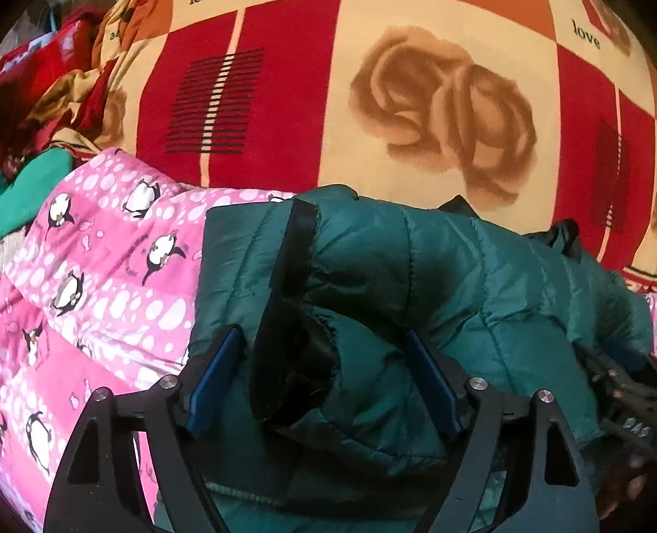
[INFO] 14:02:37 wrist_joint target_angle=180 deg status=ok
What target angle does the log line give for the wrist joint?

180 degrees

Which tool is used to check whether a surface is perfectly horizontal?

A spirit level

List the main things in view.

Green quilted item, penguin fabric, rose-print fabric, black gripper parts

What distance is the big rose blanket near [410, 97] from the camera at in cm? Reply in plain English.

Close to 20.0 centimeters.

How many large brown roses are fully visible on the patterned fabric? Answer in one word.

One

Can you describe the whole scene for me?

A dark green quilted, padded item with black trim lies in front of a black gripper with blue pads. Around it are a pink fabric with penguins and white spots, and a red, cream and orange fabric with a large brown rose. The fabrics fill most of the view, so it looks like a bed or a pile of bedding.

Give me the range from the camera to the surface at [249, 307]. Give it in cm. Reply in plain English.

Approximately 10.7 centimeters.

Would you say the surface at [422, 453] is behind the surface at [200, 65], depth-wise, from the camera's view? (yes/no)

No

